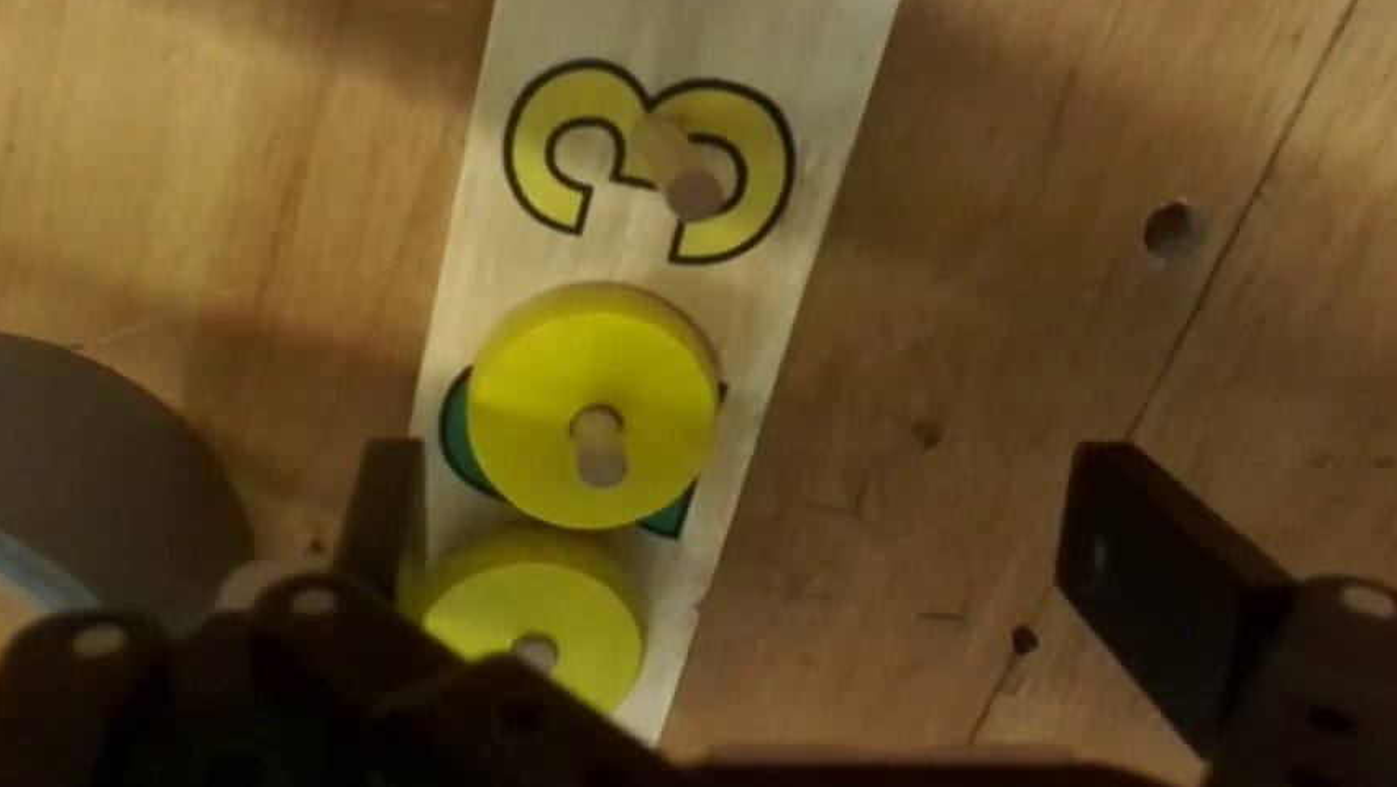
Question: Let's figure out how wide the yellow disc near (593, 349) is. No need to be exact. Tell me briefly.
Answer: The true width of the yellow disc near (593, 349) is 0.04 metres.

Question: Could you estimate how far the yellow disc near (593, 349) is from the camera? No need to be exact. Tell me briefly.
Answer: Seen from the camera, the yellow disc near (593, 349) lies at a depth of 0.18 metres.

